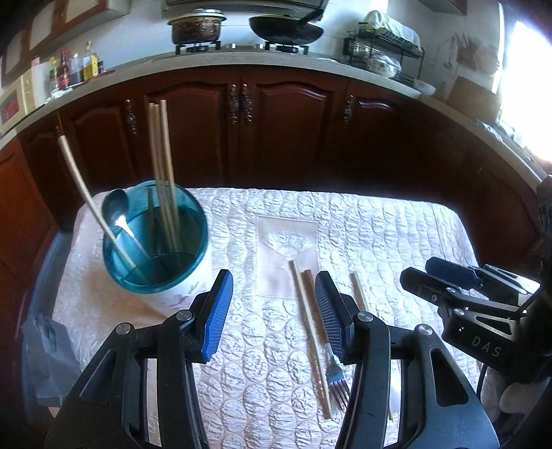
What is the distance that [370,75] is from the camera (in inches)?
23.63

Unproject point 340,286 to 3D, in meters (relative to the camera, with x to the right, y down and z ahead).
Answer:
(0.101, 0.091, 0.298)

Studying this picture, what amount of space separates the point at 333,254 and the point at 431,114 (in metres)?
0.84

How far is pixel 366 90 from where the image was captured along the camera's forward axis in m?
0.66

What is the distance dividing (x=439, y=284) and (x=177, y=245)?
0.860 feet

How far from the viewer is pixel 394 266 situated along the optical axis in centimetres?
32.8

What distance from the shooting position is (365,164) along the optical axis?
0.93m

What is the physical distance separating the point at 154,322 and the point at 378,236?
0.39 m

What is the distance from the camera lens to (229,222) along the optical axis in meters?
0.34

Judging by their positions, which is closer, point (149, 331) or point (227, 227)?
point (149, 331)

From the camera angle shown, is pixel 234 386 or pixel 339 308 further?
pixel 234 386

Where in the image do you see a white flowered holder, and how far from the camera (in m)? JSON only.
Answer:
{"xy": [193, 276], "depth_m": 0.183}

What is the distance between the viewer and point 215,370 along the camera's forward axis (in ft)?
0.67

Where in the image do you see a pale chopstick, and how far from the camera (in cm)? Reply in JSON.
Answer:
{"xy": [311, 332], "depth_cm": 24.8}

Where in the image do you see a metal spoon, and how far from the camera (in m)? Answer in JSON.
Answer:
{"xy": [116, 211], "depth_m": 0.179}

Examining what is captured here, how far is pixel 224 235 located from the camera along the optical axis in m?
0.33

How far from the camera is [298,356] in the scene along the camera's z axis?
0.738 ft

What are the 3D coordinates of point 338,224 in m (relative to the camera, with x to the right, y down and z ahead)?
(0.111, -0.002, 0.348)

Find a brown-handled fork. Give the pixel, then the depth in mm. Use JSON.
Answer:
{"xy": [336, 380], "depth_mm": 202}

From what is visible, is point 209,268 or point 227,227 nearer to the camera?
point 209,268

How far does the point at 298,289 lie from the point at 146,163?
0.80 m
